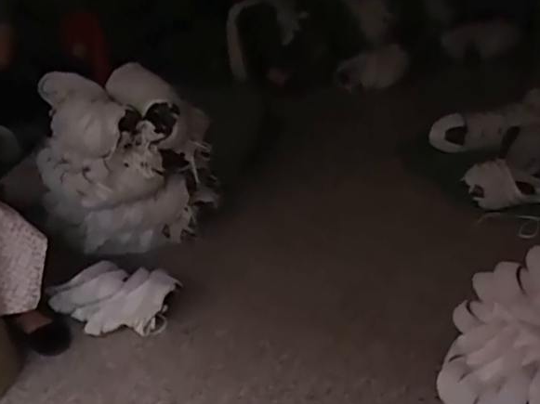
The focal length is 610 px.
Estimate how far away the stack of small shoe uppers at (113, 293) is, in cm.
152.3
